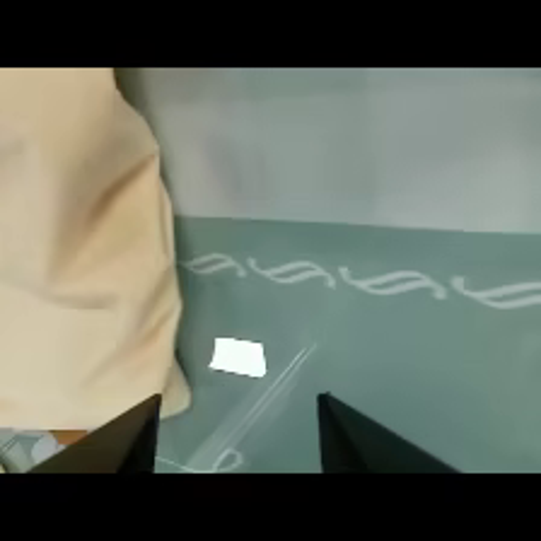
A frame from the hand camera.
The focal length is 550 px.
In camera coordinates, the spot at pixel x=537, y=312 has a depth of 16.4 cm.
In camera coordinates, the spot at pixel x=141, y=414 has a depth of 17.2 cm.
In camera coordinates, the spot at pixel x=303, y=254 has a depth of 19.7 cm.
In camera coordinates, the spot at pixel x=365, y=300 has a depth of 19.2 cm.
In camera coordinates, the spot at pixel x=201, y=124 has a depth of 19.4 cm.
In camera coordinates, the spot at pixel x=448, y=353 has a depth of 18.5 cm.
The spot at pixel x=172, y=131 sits 20.1 cm from the camera.
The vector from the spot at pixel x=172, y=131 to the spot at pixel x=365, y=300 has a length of 9.2 cm.
